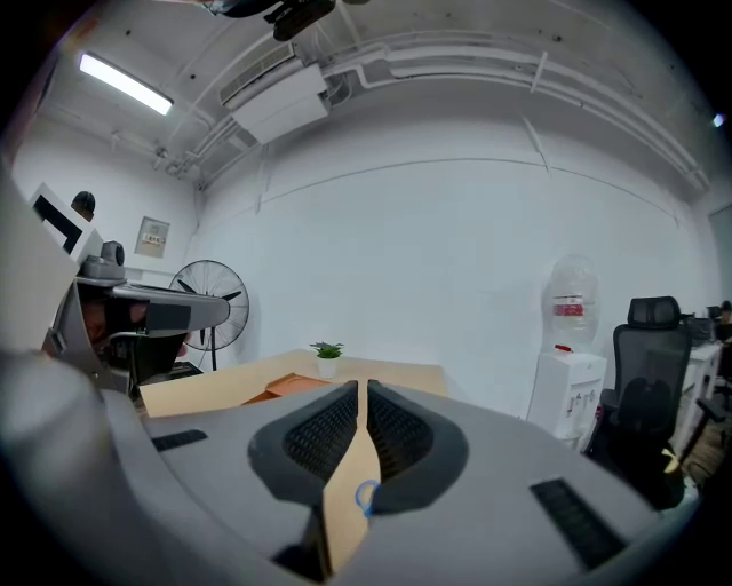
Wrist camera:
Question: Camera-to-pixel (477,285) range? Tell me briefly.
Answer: Somewhere near 0.87 m.

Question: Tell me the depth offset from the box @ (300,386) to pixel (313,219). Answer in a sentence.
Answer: Pixel (313,219) is 0.74 m farther back.

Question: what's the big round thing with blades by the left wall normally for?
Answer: blowing air to cool the room

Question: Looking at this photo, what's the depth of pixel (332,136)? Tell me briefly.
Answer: 1.28 m, roughly.

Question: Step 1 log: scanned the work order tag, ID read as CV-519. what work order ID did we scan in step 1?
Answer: CV-519

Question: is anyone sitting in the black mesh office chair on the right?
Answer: no

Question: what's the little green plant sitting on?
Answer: the light wooden table

